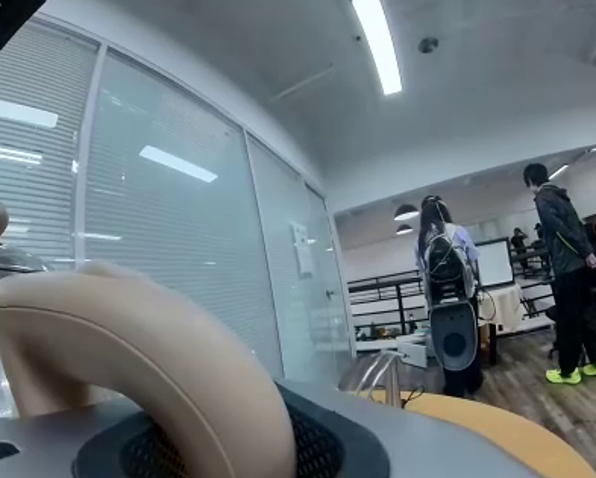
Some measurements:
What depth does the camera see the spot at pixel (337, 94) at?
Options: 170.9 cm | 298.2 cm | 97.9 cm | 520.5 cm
298.2 cm
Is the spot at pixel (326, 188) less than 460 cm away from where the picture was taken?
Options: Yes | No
Yes
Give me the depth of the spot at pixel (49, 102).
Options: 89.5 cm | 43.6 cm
43.6 cm
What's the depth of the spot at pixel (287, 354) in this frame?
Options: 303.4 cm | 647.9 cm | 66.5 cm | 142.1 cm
142.1 cm
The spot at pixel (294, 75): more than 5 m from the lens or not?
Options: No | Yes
No
